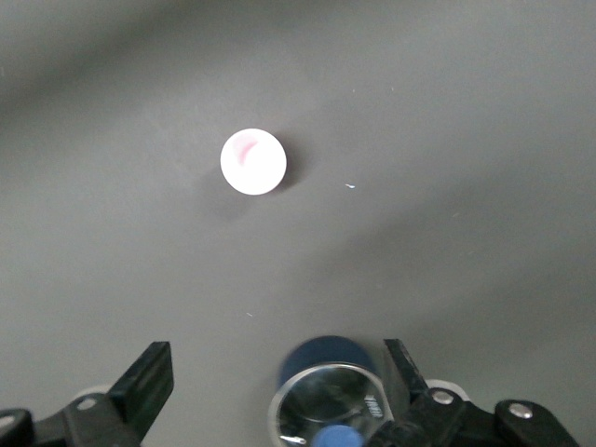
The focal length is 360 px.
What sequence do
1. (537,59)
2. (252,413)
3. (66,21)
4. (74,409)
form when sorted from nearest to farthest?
(74,409) → (66,21) → (537,59) → (252,413)

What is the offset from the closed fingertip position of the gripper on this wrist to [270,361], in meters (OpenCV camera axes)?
(-0.037, 0.147, 0.396)

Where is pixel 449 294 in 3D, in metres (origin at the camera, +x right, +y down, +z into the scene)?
(0.229, 0.104, 0.554)

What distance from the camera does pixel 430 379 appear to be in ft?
1.90

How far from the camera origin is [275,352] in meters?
0.56

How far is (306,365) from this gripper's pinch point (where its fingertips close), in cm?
34.8

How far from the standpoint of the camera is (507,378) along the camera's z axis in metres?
0.59

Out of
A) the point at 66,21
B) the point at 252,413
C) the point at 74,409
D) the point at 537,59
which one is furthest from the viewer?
the point at 252,413

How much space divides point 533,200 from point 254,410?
537 millimetres

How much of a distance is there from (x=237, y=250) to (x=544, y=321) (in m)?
0.50

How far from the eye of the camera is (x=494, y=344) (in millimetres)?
574

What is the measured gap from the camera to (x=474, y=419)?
0.334 feet

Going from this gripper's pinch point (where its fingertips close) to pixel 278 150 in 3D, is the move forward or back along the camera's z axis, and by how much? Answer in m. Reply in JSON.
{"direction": "forward", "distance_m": 0.255}

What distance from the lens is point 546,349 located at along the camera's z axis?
22.86 inches

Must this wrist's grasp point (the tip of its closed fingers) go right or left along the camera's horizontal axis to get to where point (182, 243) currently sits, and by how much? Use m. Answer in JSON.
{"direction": "left", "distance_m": 0.159}

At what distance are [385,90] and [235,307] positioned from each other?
37.7cm

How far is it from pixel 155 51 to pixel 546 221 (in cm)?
60.4

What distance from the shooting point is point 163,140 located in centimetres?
48.9

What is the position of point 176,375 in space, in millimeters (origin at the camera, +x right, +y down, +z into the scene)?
(-193, 230, 557)

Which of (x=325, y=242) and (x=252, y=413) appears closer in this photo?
(x=325, y=242)

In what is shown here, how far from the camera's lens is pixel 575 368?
0.59 m

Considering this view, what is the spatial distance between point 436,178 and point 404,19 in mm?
218

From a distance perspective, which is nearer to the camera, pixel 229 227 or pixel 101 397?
pixel 101 397

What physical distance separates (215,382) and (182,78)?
449mm

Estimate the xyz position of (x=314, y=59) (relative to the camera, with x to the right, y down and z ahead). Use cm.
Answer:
(1.8, -22.4, 47.9)

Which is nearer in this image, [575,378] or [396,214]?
[396,214]

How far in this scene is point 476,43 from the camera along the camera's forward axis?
484mm
